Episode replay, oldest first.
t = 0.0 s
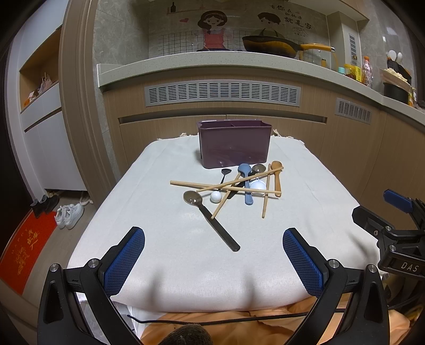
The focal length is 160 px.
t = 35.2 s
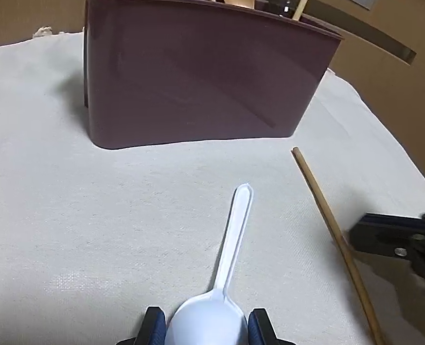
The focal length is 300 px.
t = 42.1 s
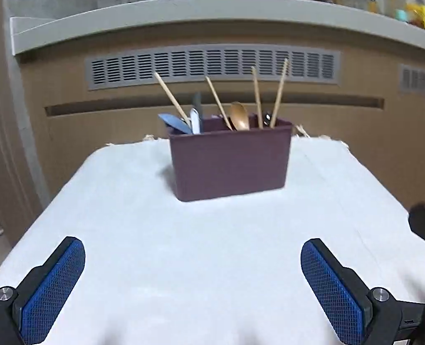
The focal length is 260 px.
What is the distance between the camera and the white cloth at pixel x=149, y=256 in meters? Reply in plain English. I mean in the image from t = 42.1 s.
0.277 m, roughly.

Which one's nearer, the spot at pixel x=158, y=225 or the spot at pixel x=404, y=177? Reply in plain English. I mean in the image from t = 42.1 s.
the spot at pixel x=158, y=225

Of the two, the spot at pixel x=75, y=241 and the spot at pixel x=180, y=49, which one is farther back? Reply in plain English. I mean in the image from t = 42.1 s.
The spot at pixel x=180, y=49 is further away.

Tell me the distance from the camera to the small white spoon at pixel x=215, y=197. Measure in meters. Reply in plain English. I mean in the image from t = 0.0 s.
Around 0.302 m.

